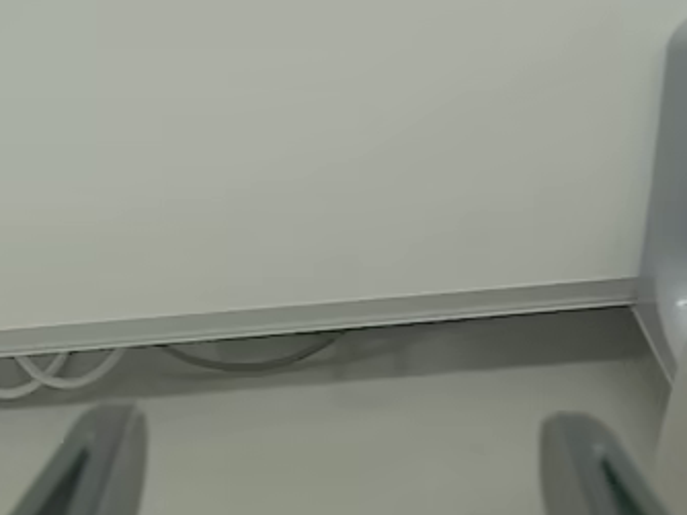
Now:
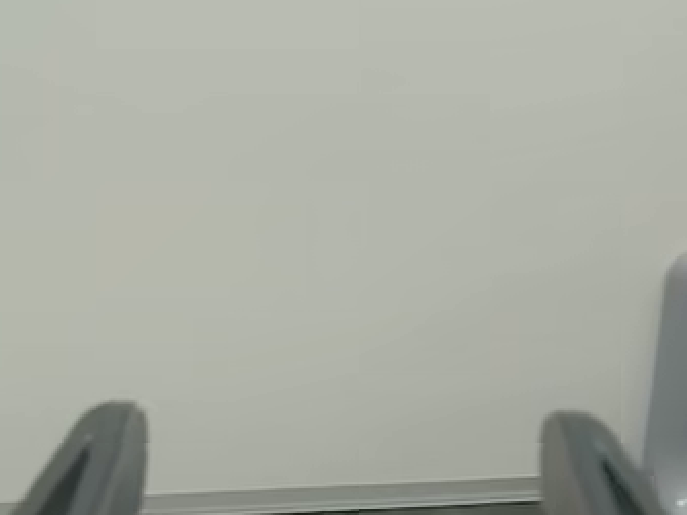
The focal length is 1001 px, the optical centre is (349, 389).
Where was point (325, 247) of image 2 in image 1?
[284, 25]
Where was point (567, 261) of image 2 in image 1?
[557, 34]
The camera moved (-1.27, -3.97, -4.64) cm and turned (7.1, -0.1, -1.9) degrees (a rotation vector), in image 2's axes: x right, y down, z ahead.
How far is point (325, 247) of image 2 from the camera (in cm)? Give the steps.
Same point in image 1: (284, 25)
Lens distortion: small
With the camera's turn undone = (284, 25) rotated by (-7.1, 0.1, 1.9) degrees = (298, 158)
Disparity in y = 158 − 247 = -89 px
Pixels from centre = 158 − 389 = -231 px
Depth = (focal length × move down − pixels from centre × move ahead) / disparity = (1001 × (-3.97) − (-231) × (-4.64)) / (-89) = (-3973.97 − 1071.84) / (-89) = -5045.81 / (-89) = 56.7 cm
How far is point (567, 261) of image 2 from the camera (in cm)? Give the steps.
Same point in image 1: (557, 34)
Lens distortion: small
With the camera's turn undone = (557, 34) rotated by (-7.1, 0.1, 1.9) degrees = (561, 175)
Disparity in y = 175 − 261 = -86 px
Pixels from centre = 175 − 389 = -214 px
Depth = (focal length × move down − pixels from centre × move ahead) / disparity = (1001 × (-3.97) − (-214) × (-4.64)) / (-86) = (-3973.97 − 992.96) / (-86) = -4966.93 / (-86) = 57.8 cm
